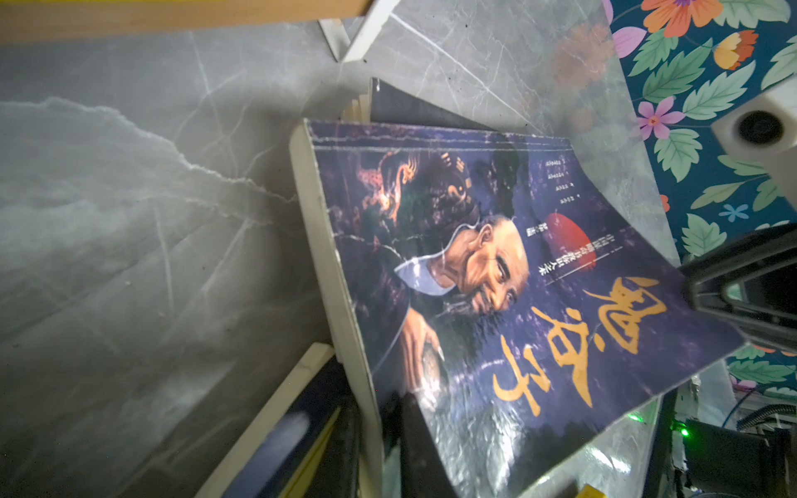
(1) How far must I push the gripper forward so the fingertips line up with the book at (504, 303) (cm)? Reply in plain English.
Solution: Estimated 3.9 cm.
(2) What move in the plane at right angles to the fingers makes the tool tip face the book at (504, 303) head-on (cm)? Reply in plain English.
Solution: Correction is 5.4 cm right and 1.1 cm up.
